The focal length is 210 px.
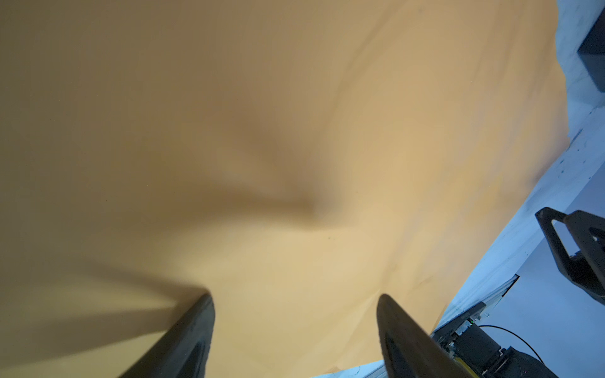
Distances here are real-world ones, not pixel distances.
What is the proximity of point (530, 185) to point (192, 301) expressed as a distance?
35.6cm

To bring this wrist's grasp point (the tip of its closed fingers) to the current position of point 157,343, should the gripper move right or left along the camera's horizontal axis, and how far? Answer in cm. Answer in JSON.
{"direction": "left", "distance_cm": 4.4}

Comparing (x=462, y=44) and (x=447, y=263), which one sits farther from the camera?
(x=447, y=263)

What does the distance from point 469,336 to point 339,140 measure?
0.560 m

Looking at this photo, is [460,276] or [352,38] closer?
[352,38]

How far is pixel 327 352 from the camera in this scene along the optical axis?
183mm

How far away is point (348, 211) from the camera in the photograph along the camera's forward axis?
0.108 meters

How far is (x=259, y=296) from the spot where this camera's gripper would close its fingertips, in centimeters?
2.3

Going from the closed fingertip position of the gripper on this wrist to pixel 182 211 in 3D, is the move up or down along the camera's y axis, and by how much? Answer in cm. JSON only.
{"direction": "up", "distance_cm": 4.3}

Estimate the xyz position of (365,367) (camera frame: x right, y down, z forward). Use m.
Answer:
(0.083, 0.206, 0.259)

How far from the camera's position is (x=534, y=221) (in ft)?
1.212

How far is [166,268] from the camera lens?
7.7cm

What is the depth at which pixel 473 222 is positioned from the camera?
20.2 cm

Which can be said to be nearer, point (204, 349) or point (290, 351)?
point (204, 349)

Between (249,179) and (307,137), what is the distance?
0.083 ft

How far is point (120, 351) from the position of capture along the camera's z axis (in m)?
0.083

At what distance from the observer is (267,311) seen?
11.7cm

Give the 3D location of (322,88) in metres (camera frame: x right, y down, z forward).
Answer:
(0.008, -0.030, 0.070)

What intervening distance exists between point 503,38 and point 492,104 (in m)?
0.033

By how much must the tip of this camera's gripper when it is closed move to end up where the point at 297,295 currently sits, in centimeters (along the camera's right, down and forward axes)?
(0.1, 0.8, 2.9)

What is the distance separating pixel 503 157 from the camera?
6.44 inches

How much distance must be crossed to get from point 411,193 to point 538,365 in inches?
20.11

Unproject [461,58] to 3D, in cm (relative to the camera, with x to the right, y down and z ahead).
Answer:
(7.1, -5.2, 9.2)

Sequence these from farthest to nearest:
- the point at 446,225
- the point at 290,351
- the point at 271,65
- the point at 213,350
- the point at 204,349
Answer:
the point at 446,225, the point at 290,351, the point at 213,350, the point at 204,349, the point at 271,65

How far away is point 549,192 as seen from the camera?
1.054 feet

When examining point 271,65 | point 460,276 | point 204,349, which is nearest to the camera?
point 271,65

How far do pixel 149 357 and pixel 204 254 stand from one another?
0.031 metres
